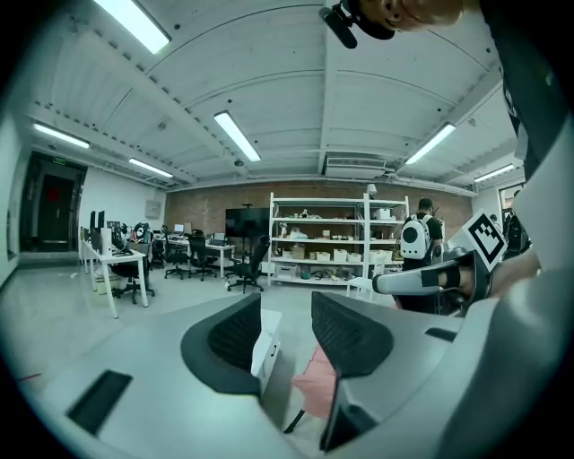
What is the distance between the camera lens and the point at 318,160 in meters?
2.924

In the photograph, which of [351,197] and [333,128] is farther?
[351,197]

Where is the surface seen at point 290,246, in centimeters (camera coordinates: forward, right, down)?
(352.3, 17.3, 48.8)

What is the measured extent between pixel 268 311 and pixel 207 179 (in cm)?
466.5

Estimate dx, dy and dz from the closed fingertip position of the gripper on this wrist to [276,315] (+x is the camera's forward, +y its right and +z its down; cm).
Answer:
(100.7, -7.0, 75.2)

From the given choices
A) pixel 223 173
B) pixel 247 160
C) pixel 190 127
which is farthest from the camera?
pixel 223 173

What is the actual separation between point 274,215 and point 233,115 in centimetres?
245.8

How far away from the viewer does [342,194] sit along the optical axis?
11.500 ft

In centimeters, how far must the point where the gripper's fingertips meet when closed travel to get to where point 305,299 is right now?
262.7

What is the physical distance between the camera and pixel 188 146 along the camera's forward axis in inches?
97.24

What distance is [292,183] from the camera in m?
3.763

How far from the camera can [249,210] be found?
136.23 inches

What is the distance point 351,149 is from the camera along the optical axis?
8.123 ft

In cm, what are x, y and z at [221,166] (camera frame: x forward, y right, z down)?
(356.1, -181.7, -178.9)

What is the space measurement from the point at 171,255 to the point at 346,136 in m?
4.729

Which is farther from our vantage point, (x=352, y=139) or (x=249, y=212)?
(x=249, y=212)

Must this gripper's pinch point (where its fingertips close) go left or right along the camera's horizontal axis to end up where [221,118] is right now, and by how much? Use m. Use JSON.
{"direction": "left", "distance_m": 0.826}

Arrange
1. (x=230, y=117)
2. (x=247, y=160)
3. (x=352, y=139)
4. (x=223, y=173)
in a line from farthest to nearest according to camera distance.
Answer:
1. (x=223, y=173)
2. (x=247, y=160)
3. (x=352, y=139)
4. (x=230, y=117)

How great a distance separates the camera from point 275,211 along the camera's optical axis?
365.9cm

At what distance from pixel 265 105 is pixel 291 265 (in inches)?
120.80

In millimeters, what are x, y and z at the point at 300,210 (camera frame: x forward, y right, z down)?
(3631, 470, -470)

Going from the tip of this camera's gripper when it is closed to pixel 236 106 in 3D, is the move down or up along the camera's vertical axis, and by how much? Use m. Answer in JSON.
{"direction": "up", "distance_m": 1.921}

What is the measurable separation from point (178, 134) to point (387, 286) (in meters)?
3.533

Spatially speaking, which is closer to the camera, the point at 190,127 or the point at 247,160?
the point at 190,127

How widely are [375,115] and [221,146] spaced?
9.933 feet

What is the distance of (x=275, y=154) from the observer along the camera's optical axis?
3.051m

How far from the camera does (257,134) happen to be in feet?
7.572
